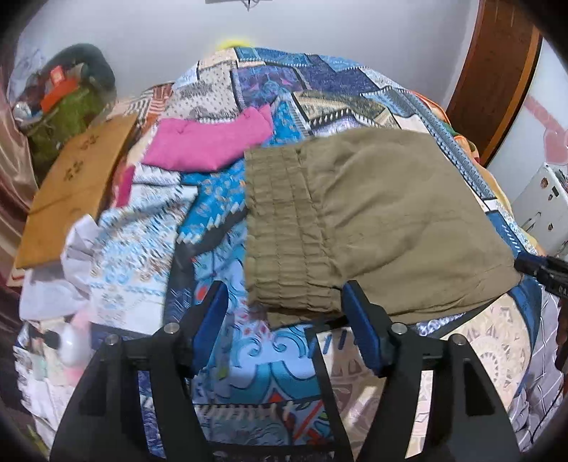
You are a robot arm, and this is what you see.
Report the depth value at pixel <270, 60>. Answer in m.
Depth: 0.553 m.
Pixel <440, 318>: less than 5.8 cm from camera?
no
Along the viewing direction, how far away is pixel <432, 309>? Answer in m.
It's roughly 0.117 m from the lens.
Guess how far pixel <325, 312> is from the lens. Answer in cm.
The camera is 13.0 cm from pixel <325, 312>.
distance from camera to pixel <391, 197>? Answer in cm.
Roughly 16.4 cm from the viewpoint.
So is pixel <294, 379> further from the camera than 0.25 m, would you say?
no
